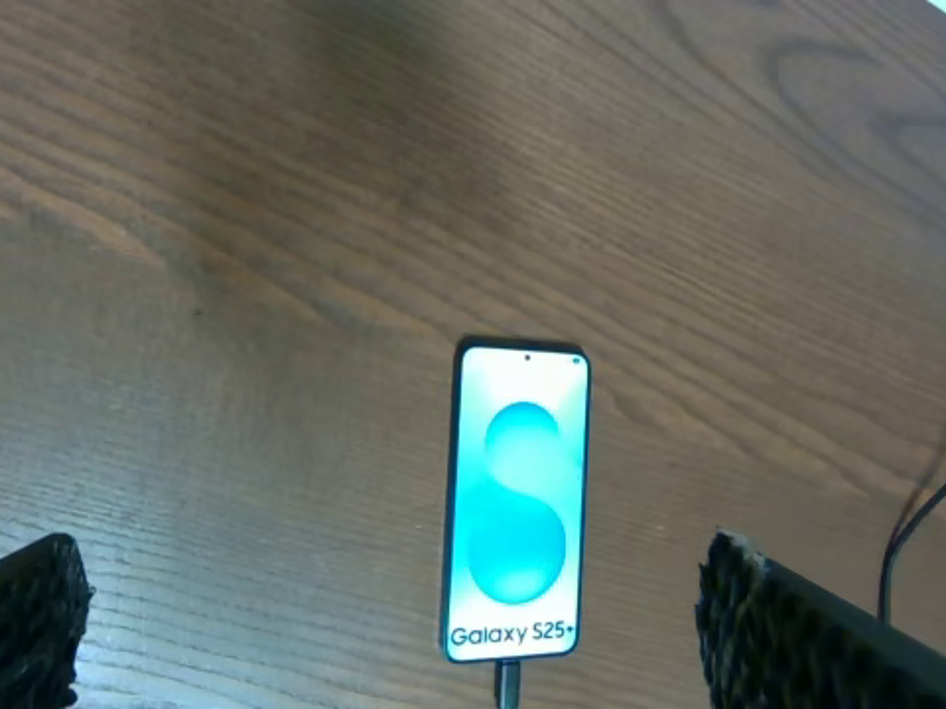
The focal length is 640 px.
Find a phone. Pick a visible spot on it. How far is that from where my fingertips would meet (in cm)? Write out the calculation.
Where the fingertips would meet: at (399, 582), depth ≈ 9.5 cm
Phone: at (521, 377), depth ≈ 32.4 cm
Forward = object depth - fingertip depth = 32.4 - 9.5 = 22.9 cm
Right of the fingertips ≈ 5.9 cm
Down from the fingertips ≈ -2.3 cm
Distance = √(forward² + right² + down²) = √(22.9² + 5.9² + (-2.3)²) = 23.8 cm
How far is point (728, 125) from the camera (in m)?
0.384
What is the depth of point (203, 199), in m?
0.289
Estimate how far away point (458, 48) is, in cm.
33.0
